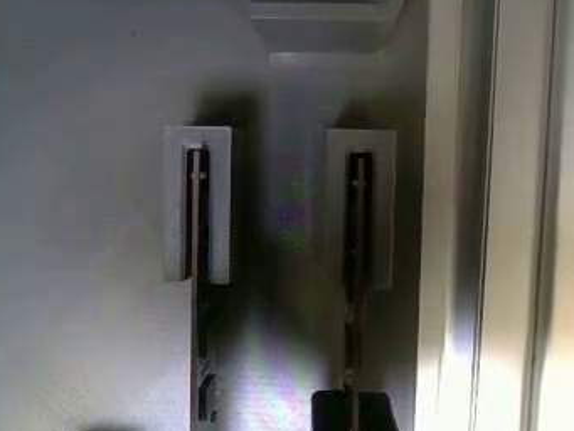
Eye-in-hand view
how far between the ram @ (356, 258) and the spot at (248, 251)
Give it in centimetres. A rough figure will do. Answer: 3 cm.
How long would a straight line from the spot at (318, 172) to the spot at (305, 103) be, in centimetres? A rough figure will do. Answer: 2 cm.
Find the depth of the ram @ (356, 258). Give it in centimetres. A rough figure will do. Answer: 15 cm.
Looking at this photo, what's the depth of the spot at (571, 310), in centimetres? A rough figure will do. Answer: 17 cm.
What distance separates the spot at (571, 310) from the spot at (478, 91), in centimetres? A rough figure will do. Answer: 6 cm.
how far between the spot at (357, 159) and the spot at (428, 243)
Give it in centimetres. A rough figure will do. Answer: 3 cm.
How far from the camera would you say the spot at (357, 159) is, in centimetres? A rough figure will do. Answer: 15 cm.
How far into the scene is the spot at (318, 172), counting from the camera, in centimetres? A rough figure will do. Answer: 17 cm.
